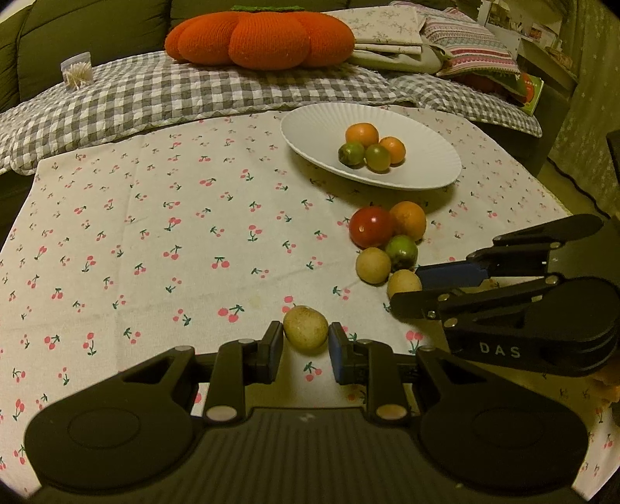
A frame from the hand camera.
point column 104, row 162 distance to camera - 29.8 cm.
point column 314, row 60 distance to camera - 40.1 cm.
point column 436, row 431 distance to camera - 5.0 cm.
